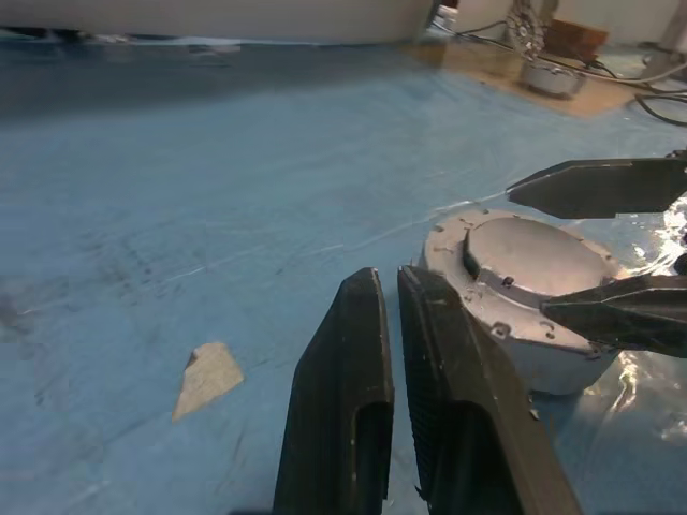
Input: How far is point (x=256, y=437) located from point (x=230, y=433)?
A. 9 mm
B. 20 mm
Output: A. 9 mm
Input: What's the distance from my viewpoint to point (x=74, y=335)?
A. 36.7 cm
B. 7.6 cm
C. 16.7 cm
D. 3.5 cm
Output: C. 16.7 cm
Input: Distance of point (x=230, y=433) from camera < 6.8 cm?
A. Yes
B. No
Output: B. No
